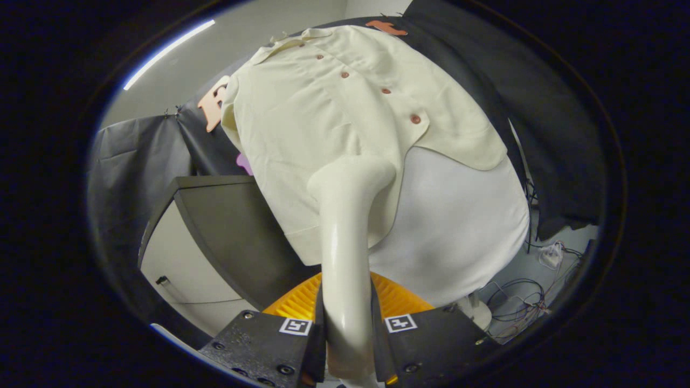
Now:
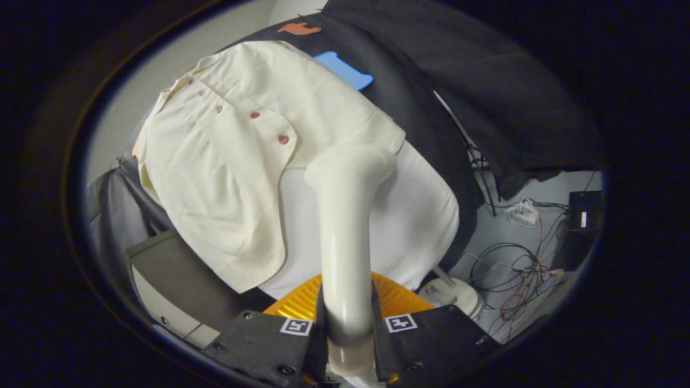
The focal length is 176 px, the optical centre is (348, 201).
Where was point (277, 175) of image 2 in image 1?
[405, 149]
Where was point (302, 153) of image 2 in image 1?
[429, 136]
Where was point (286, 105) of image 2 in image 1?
[414, 92]
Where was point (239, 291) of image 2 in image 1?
[308, 263]
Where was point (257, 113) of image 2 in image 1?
[388, 90]
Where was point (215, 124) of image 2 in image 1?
[341, 86]
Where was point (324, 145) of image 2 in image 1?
[450, 136]
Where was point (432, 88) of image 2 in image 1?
[506, 115]
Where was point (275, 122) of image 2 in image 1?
[408, 102]
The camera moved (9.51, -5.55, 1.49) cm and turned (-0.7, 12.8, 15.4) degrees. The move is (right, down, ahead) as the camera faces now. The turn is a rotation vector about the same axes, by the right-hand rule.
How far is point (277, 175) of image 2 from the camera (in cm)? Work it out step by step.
Same point in image 1: (405, 149)
Lens distortion: too large to triangulate
Depth by eye ≈ 21.6 cm
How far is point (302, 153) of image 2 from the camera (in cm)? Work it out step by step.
Same point in image 1: (429, 136)
Lens distortion: too large to triangulate
Depth by eye ≈ 21.8 cm
